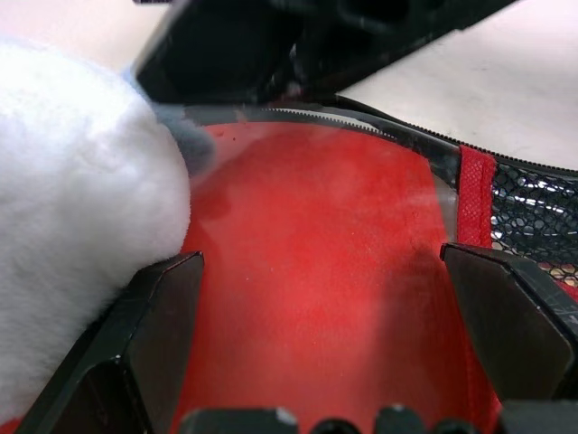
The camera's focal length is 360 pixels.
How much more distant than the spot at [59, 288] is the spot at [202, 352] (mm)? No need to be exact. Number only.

26

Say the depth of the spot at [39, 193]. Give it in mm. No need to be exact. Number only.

61

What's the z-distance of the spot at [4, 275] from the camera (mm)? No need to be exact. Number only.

61

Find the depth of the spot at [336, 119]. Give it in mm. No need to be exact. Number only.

123

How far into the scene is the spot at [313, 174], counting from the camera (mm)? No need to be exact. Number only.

118

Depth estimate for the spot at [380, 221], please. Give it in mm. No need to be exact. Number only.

114

